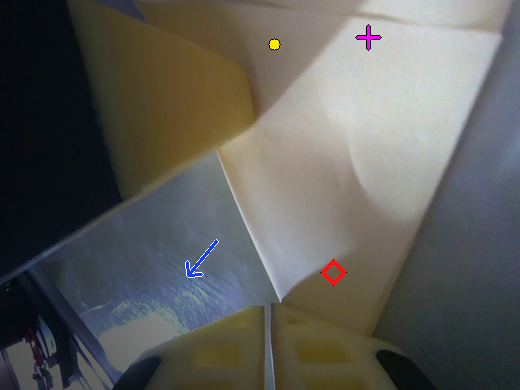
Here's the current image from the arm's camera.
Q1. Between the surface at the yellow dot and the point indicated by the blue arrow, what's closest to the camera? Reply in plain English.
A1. Looking at the surface at the yellow dot and the point indicated by the blue arrow, what sits nearer the lens is the surface at the yellow dot.

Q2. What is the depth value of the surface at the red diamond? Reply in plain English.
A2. Seen from the camera, the surface at the red diamond lies at a depth of 3.0 in.

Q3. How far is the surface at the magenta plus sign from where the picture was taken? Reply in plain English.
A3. Relative to the camera, the surface at the magenta plus sign sits at a depth of 2.4 in.

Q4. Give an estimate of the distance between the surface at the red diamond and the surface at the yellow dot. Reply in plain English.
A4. Taking depth into account, the surface at the red diamond and the surface at the yellow dot are 2.2 in apart.

